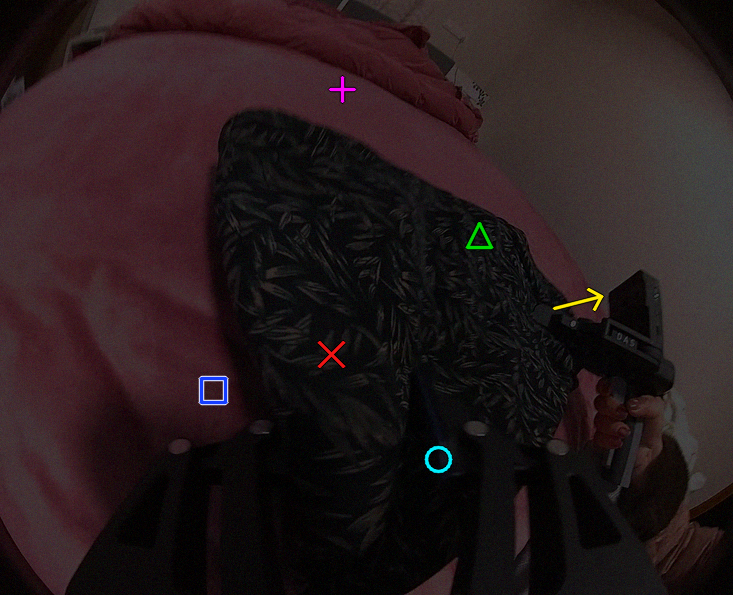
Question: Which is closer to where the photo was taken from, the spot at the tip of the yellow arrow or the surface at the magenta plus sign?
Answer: surface at the magenta plus sign

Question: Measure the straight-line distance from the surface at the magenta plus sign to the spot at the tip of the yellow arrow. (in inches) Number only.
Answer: 59.6

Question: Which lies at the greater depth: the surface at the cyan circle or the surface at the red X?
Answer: surface at the red X

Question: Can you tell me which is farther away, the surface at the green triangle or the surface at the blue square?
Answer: surface at the green triangle

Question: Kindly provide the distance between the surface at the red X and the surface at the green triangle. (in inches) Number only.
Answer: 7.5

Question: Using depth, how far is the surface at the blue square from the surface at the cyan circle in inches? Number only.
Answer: 3.4

